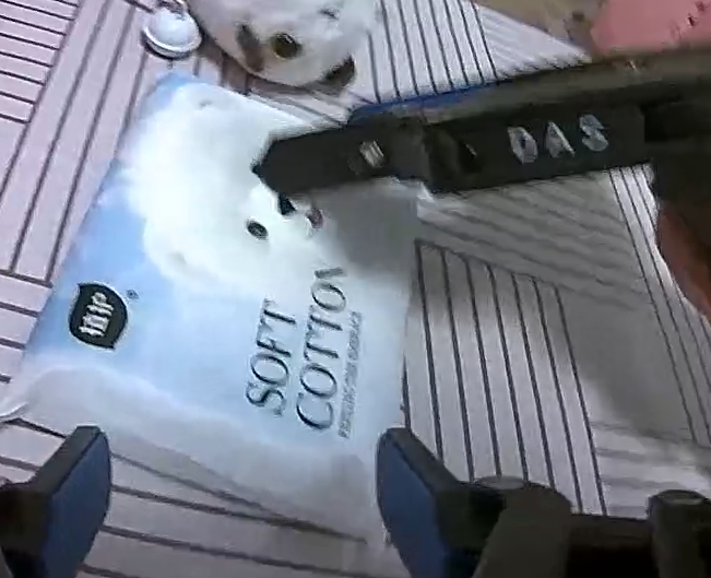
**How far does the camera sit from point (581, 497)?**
24.6cm

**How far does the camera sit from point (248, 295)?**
21.0cm

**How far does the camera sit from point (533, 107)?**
17.9cm

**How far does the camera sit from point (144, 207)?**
21.1cm

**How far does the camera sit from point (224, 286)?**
20.8cm

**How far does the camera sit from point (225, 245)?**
21.8cm

